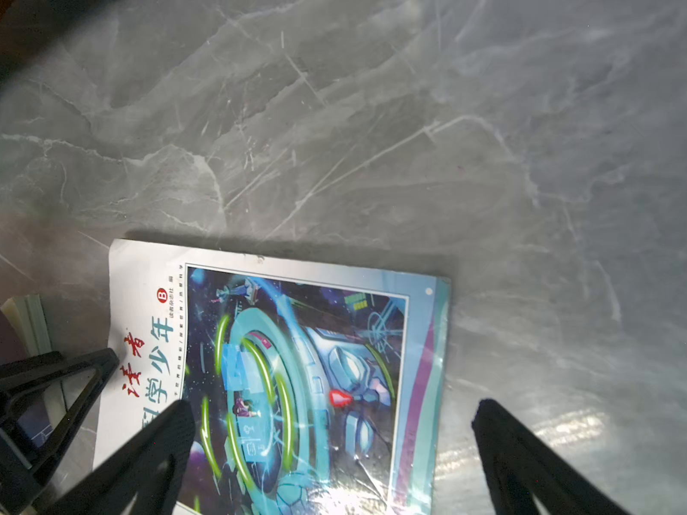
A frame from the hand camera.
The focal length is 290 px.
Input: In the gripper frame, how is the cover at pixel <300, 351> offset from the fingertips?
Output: 18 millimetres to the left, 46 millimetres down and 73 millimetres forward
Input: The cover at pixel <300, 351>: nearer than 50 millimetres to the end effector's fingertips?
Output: No
